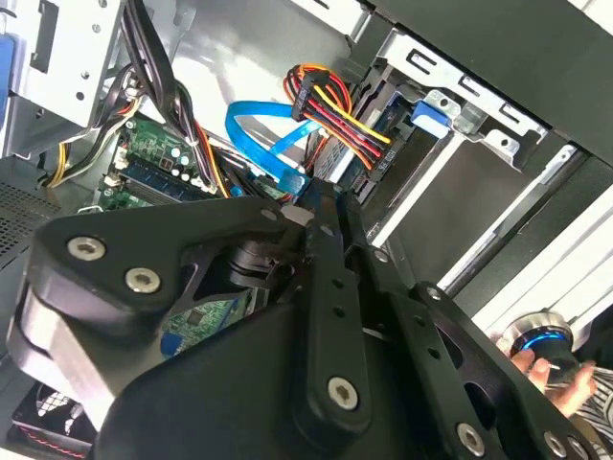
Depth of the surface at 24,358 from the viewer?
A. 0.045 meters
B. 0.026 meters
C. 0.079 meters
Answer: C
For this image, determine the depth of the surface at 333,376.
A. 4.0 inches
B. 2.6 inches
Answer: B
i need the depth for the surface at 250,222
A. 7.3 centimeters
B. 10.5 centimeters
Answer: B
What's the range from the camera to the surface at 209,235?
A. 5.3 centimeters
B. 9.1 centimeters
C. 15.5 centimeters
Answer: B
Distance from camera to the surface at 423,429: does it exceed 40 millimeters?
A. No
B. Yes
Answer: B
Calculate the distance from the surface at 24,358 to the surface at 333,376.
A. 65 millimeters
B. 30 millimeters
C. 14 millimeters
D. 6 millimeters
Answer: A
